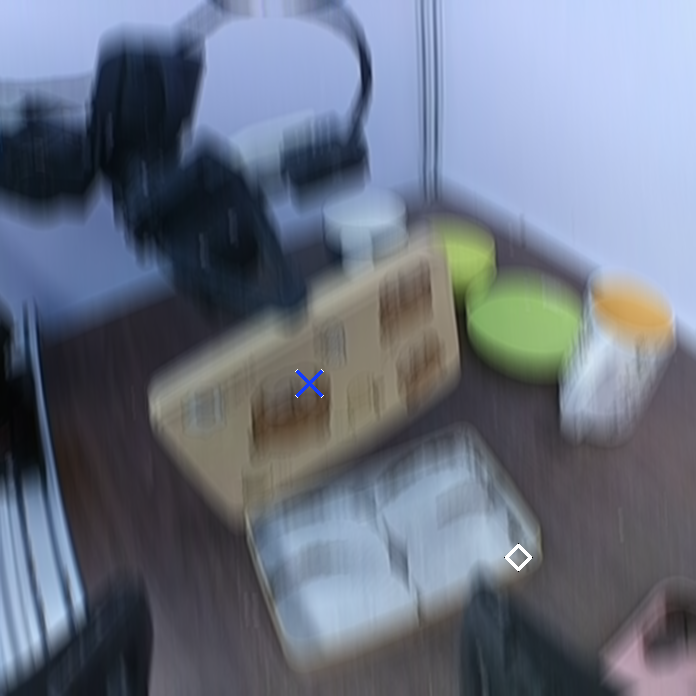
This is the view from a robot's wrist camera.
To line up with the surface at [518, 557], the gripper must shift right.
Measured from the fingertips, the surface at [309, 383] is 184 millimeters away.
